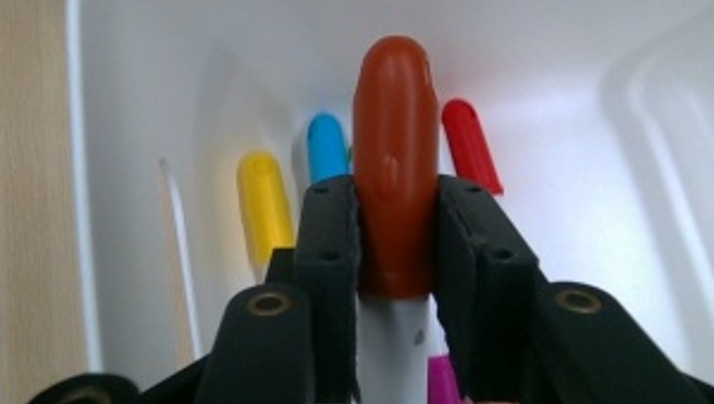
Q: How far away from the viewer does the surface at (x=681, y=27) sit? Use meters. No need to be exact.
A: Estimated at 0.22 m.
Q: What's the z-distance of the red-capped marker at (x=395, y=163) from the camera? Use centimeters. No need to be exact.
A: About 9 cm from the camera.
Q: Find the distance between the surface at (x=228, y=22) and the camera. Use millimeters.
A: It's roughly 142 mm from the lens.
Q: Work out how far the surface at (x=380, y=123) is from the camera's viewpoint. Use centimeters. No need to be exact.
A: It's about 10 cm away.
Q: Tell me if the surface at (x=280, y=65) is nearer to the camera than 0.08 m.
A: no
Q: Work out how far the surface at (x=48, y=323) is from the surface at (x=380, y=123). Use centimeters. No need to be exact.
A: ~18 cm
